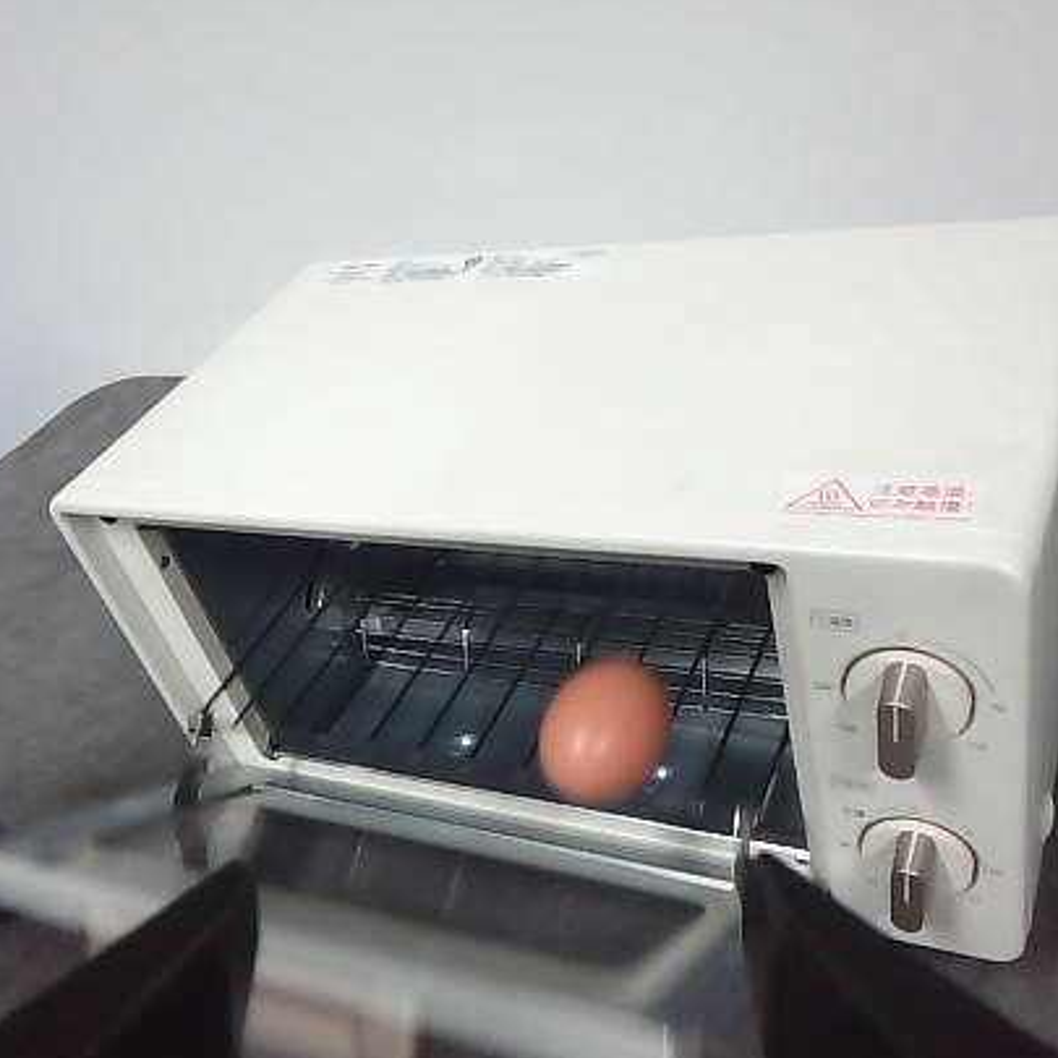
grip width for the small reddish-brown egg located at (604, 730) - 2 inches.
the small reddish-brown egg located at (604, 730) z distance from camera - 17 inches.
